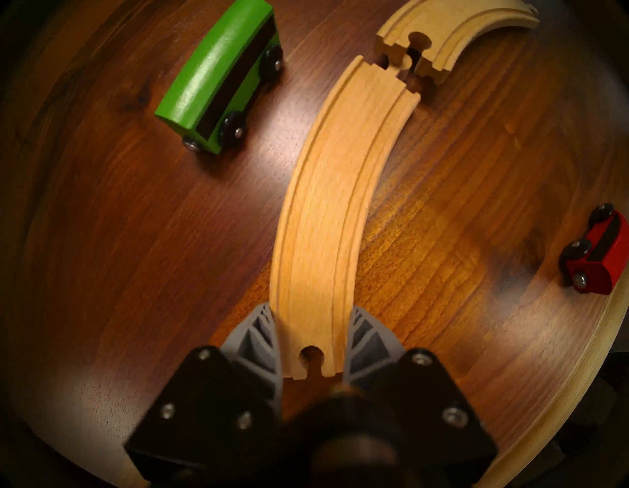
the surface at (483,77) or the green car seen at (221,78) nearer to camera Answer: the green car seen at (221,78)
Give me the range from the camera to the surface at (156,39). No need to be exact. Answer: 5 inches
I need to know if the surface at (247,251) is closer than 7 inches to the camera. Write 1 for yes and 0 for no. Answer: 1
The surface at (226,63) vs the surface at (434,98): is the first one nearer the camera? Write 1 for yes and 0 for no. Answer: 1
